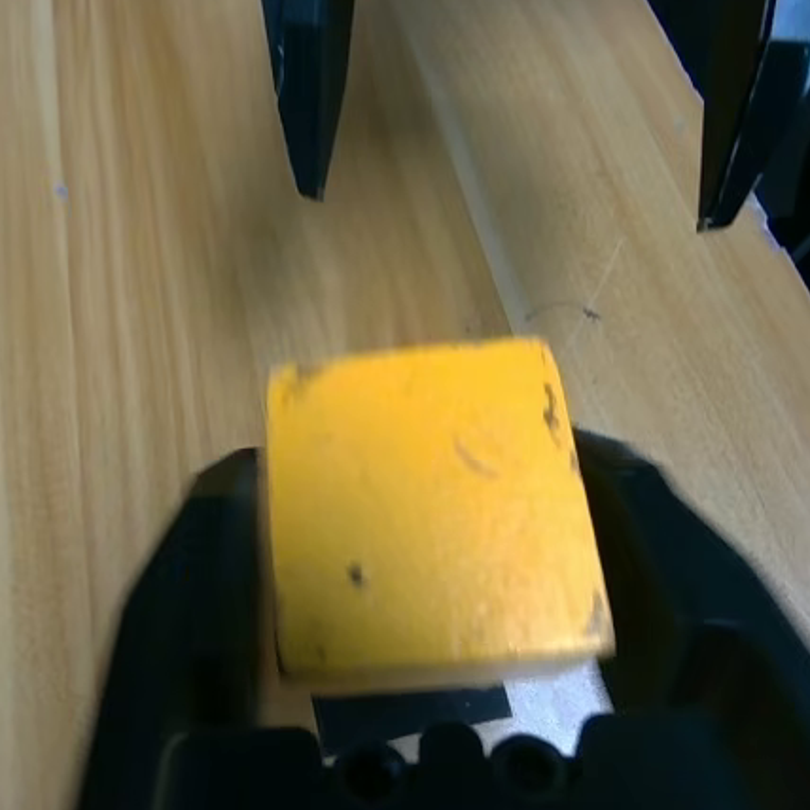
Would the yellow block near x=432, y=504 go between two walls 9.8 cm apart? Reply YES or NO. YES.
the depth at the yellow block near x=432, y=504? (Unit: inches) 3.8 in.
